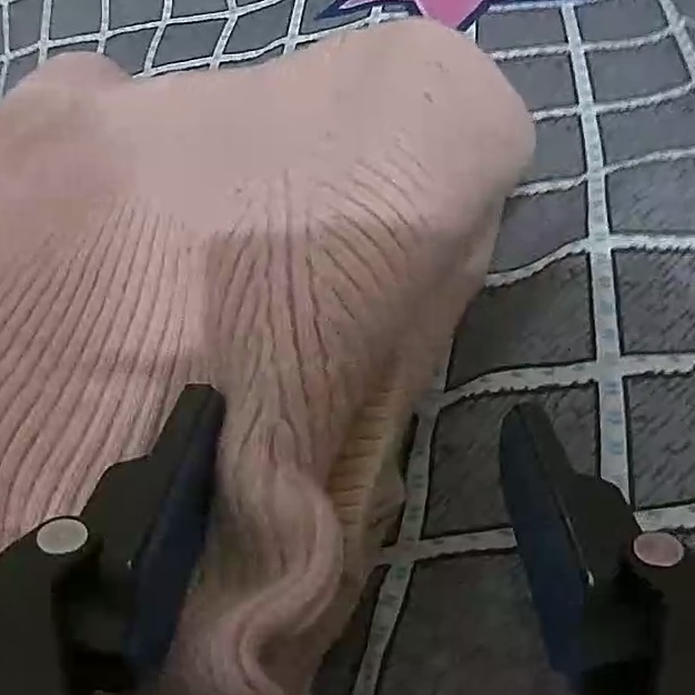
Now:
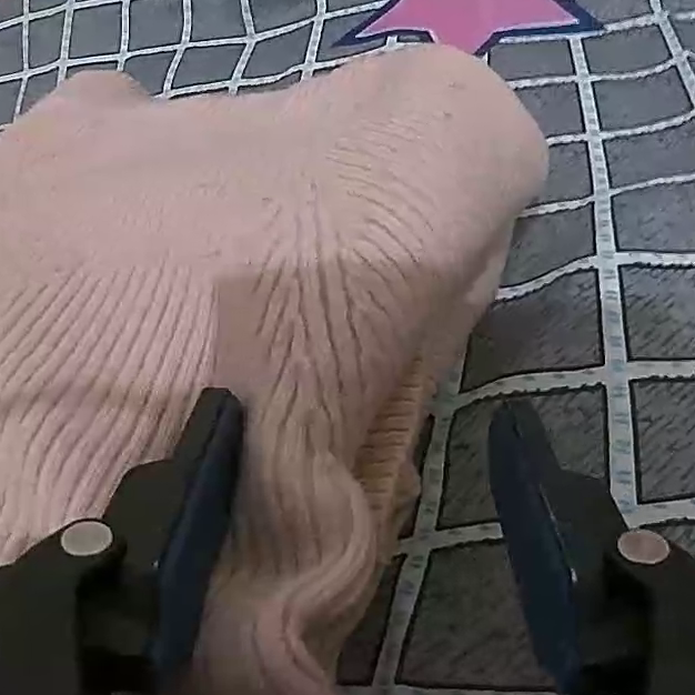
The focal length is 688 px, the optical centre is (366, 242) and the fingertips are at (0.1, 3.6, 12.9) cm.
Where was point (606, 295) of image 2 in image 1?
[599, 283]
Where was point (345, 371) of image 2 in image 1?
[311, 379]
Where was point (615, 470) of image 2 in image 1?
[607, 473]
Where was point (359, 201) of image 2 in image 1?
[338, 185]
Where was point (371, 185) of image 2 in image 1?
[352, 167]
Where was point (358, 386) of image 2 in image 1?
[326, 394]
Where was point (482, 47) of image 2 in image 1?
[470, 16]
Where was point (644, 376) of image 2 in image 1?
[638, 372]
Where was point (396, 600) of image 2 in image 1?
[377, 614]
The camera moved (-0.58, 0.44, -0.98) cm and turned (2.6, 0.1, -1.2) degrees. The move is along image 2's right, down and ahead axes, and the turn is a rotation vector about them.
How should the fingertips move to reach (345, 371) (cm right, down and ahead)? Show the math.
In image 1: (311, 379)
Lens distortion: small
Without the rotation = (311, 379) rotated by (-2.6, -0.1, 1.2) degrees = (306, 411)
Parallax in y = 411 - 371 = 40 px
Pixels from centre = 411 - 242 = 169 px
Depth = (focal length * move down - pixels from centre * move ahead) / parallax = (688 * 0.44 - 169 * (-0.98)) / 40 = (302.72 - (-165.62)) / 40 = 468.34 / 40 = 11.7 cm
Right of the camera = (x - centre x) * depth / focal length = (345 - 366) * 11.7 / 688 = -0.4 cm
Down from the camera = (y - centre y) * depth / focal length = (371 - 242) * 11.7 / 688 = 2.2 cm
From the fingertips = (right, down, depth) - fingertips = (-0.4, 2.2, 11.7) - (0.1, 3.6, 12.9) = (-0.5, -1.4, -1.2) cm
Is that point where the fingertips would close? maybe
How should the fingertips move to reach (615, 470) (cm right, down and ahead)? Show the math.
In image 1: (607, 473)
Lens distortion: large, but it mostly cancels out here
Without the rotation = (607, 473) rotated by (-2.6, -0.1, 1.2) degrees = (604, 513)
Parallax in y = 513 - 470 = 43 px
Pixels from centre = 513 - 242 = 271 px
Depth = (focal length * move down - pixels from centre * move ahead) / parallax = (688 * 0.44 - 271 * (-0.98)) / 43 = (302.72 - (-265.58)) / 43 = 568.3 / 43 = 13.2 cm
Right of the camera ≈ 5.2 cm
Down from the camera ≈ 4.8 cm
From the fingertips = (right, down, depth) - fingertips = (5.2, 4.8, 13.2) - (0.1, 3.6, 12.9) = (5.1, 1.2, 0.3) cm
Is that point where the fingertips would close? no
